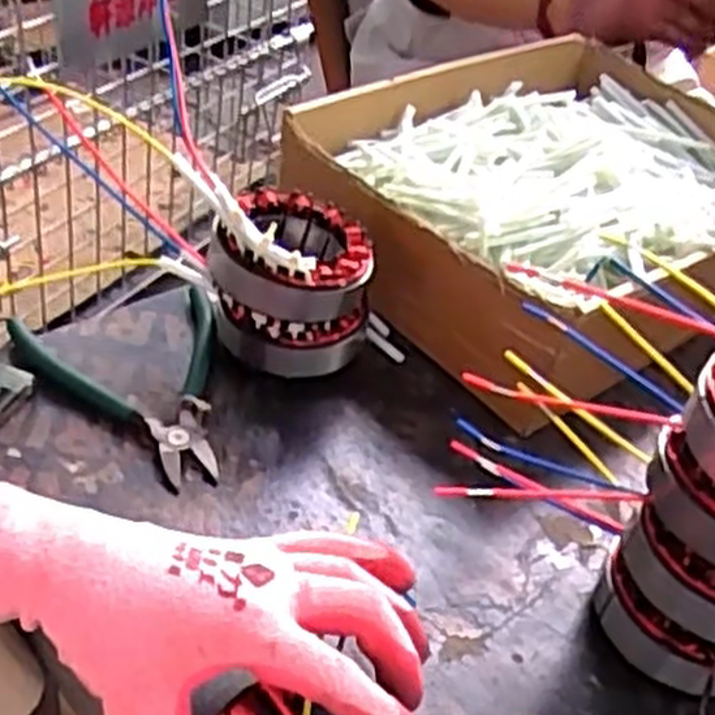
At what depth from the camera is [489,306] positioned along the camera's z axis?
530 millimetres

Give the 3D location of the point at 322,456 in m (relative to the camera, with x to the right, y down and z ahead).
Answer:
(-0.019, 0.054, 0.528)

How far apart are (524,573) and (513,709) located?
77mm

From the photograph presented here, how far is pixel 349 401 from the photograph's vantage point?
557 millimetres

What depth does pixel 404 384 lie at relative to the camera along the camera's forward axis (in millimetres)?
578

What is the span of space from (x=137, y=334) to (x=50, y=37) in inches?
26.51

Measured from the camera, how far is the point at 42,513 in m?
0.362

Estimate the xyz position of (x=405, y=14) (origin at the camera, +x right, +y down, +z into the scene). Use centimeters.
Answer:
(5.2, -36.4, 108.2)

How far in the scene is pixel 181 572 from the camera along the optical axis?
356 millimetres

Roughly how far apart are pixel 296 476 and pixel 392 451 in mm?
57

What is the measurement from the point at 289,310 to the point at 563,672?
0.225 meters

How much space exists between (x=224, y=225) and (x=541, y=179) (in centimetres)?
21.2

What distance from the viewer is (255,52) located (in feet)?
4.596

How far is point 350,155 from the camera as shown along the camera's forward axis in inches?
25.68

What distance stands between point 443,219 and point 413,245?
0.029 m

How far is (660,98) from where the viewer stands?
0.760 m

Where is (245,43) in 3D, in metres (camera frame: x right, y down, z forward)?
(-0.154, -0.431, 1.400)

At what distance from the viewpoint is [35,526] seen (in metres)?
0.354
